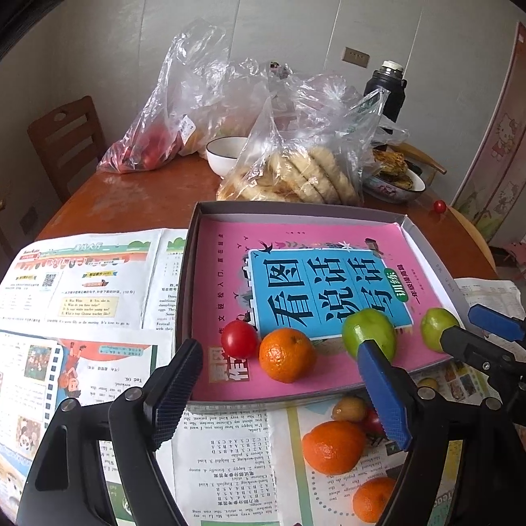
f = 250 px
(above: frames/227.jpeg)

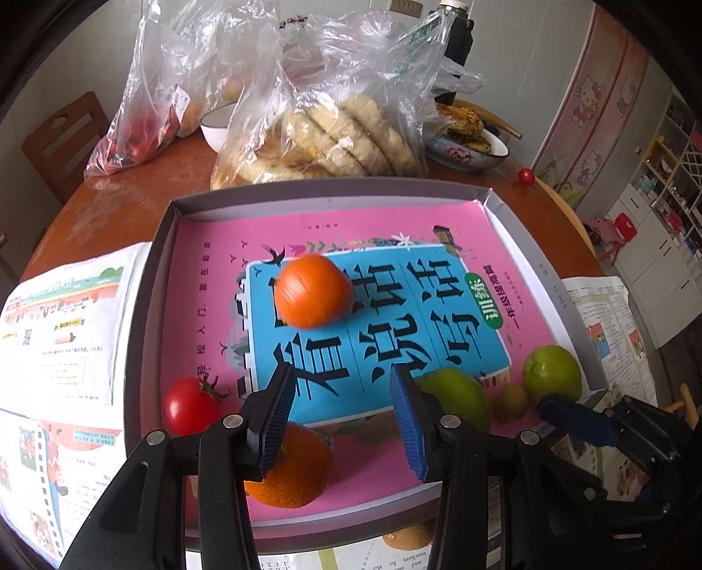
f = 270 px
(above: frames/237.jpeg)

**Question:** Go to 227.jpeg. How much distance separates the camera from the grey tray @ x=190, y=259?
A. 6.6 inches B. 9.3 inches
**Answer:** B. 9.3 inches

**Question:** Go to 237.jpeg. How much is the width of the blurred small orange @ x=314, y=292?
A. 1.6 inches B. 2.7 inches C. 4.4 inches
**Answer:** A. 1.6 inches

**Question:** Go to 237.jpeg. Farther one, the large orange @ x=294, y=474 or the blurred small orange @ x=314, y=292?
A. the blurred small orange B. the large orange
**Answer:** A. the blurred small orange

